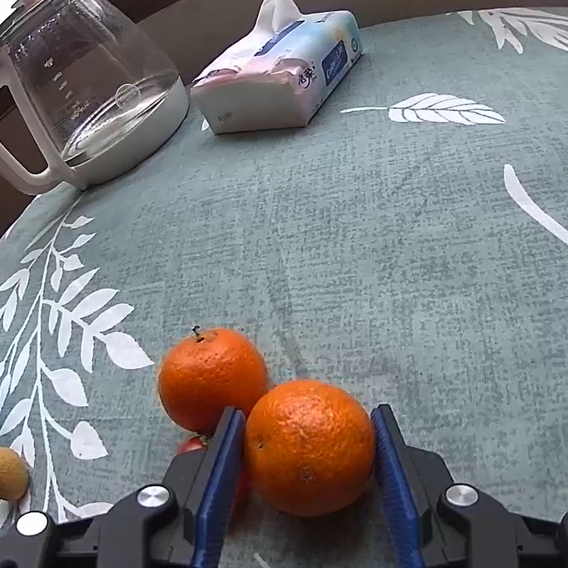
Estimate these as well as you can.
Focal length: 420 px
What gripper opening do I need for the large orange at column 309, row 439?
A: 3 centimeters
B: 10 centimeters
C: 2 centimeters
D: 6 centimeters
A: 3 centimeters
